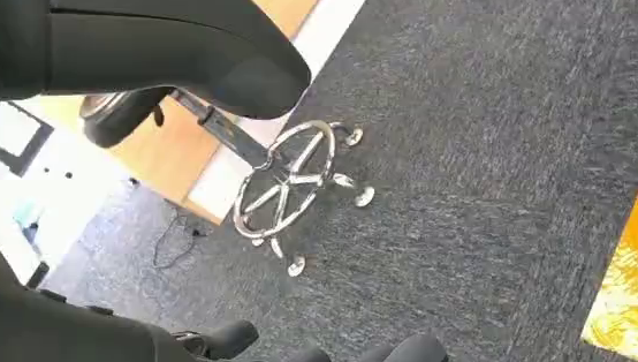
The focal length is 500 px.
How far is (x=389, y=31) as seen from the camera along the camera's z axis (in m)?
1.254

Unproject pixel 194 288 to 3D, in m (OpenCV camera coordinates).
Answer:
(-0.327, 0.282, 1.278)

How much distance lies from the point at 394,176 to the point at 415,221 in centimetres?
12.6

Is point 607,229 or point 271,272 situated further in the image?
point 271,272

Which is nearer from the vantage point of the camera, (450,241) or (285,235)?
(450,241)

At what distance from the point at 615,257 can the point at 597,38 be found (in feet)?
1.260

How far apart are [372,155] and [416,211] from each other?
8.14 inches

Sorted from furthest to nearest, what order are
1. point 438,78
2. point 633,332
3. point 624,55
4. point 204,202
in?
point 204,202, point 438,78, point 624,55, point 633,332

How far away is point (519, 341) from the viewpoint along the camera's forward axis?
62.8cm

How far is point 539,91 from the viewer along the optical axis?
82.9 cm

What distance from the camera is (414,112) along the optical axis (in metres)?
1.024

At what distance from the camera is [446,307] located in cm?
73.0

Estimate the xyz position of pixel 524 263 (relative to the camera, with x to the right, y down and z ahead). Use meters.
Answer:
(0.282, 0.114, 0.683)

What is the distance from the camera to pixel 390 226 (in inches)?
35.30

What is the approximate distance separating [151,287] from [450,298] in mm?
1032

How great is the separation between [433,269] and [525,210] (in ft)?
0.536

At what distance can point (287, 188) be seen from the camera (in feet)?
3.665

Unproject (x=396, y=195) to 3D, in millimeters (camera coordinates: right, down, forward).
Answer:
(143, 28, 929)

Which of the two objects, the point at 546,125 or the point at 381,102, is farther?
the point at 381,102

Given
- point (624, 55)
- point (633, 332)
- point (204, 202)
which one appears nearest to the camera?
point (633, 332)

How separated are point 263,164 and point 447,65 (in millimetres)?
432

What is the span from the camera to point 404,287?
2.635ft

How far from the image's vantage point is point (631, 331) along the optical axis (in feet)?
1.805
